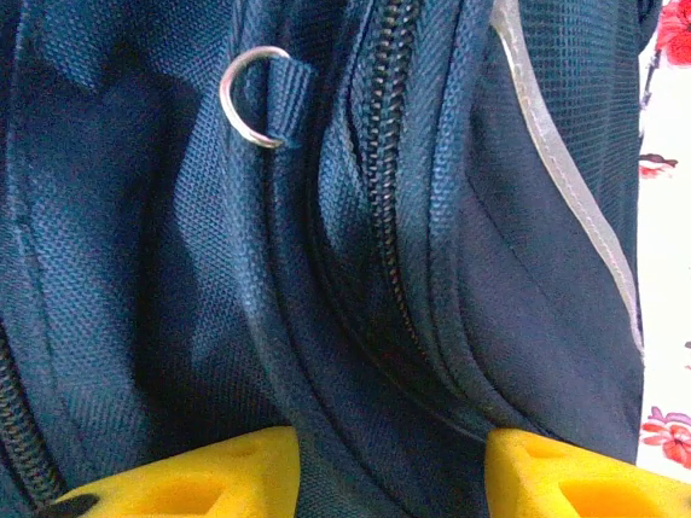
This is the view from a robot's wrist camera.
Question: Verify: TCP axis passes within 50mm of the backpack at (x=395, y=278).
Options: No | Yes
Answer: Yes

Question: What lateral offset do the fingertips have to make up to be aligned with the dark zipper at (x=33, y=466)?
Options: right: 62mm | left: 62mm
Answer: left: 62mm

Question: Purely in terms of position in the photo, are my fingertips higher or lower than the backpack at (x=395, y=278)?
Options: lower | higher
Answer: lower

